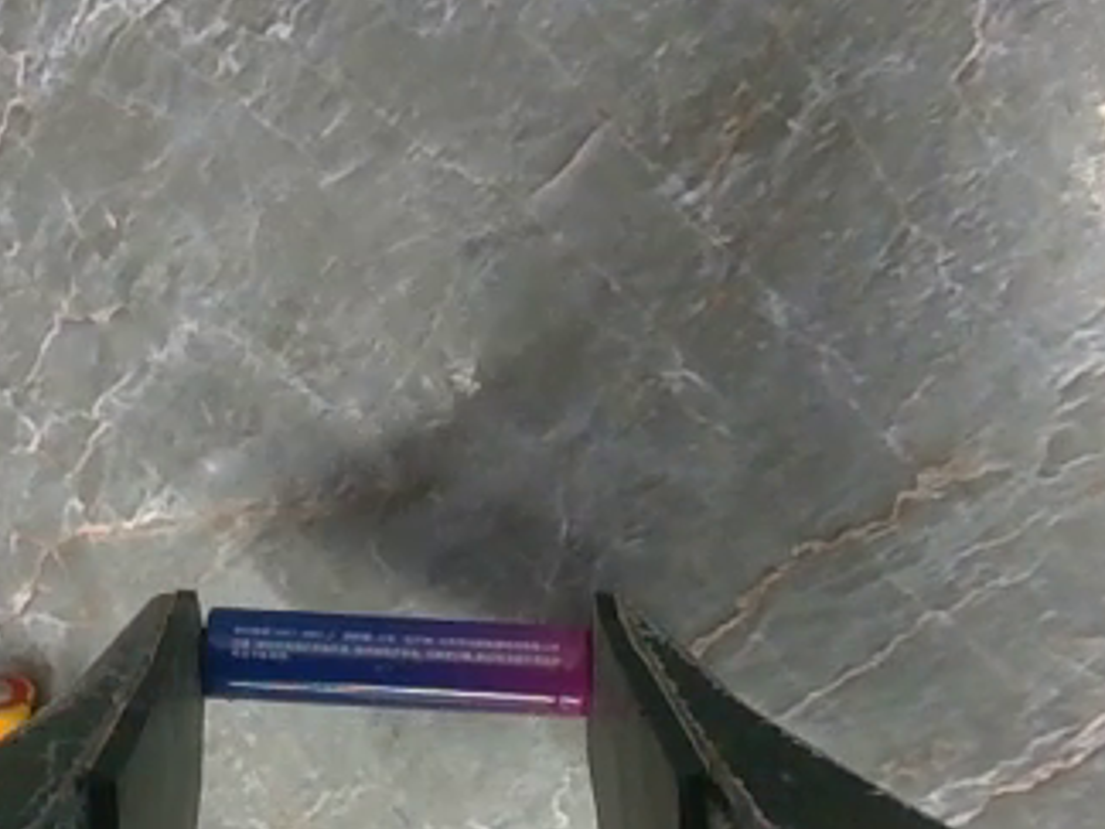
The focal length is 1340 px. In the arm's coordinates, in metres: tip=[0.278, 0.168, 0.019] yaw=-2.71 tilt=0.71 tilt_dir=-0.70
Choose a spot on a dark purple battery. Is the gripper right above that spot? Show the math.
Dark purple battery: at (264, 653)
Going straight down, the gripper lands at: (400, 639)
Error right in the image ≈ -0.013 m
Error up in the image ≈ 0.000 m
Image right, in the arm's axes = (cos(yaw), sin(yaw)) = (cos(-2.71), sin(-2.71)) = (-0.908, -0.418)
Image up, in the arm's axes = (-sin(yaw), cos(yaw)) = (0.418, -0.908)
Move = error right × image right + error up × image up = -0.013 × (-0.908, -0.418) + 0.000 × (0.418, -0.908) = (0.012, 0.005) m
Target = tip + move = (0.278, 0.168) + (0.012, 0.005) = (0.290, 0.173) m
Distance to move = √(0.012² + 0.005²) = 0.013 m
Lined up (within 0.02 m)? 0.013 < 0.02, so yes
